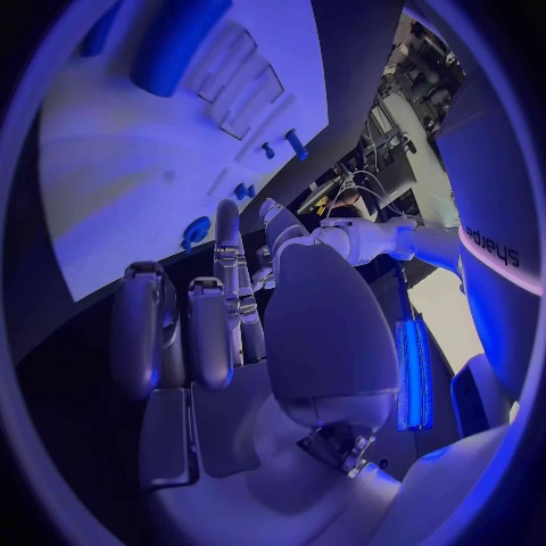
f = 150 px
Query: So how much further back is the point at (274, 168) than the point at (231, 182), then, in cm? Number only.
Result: 6.5
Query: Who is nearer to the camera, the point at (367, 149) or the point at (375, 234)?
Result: point at (375, 234)
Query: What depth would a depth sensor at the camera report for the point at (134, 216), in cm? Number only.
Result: 14.4
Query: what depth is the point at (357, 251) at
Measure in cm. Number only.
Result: 34.5
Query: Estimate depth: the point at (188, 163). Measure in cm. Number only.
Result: 14.9
